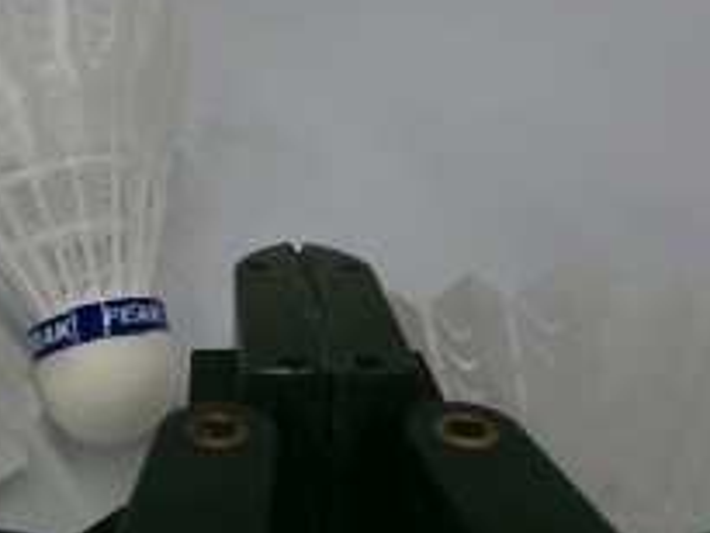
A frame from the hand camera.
**How far off is the point at (413,154) from whoever took this picture? Report lengths in cm. A rough figure will do.**
19 centimeters

**So is the point at (181,205) further from the camera than 40 centimeters, would you say? Answer yes or no.**
no

**What is the true 3D distance from the point at (323,140) to the point at (29,129)? Report lengths in cm. A rough figure will do.**
8 centimeters

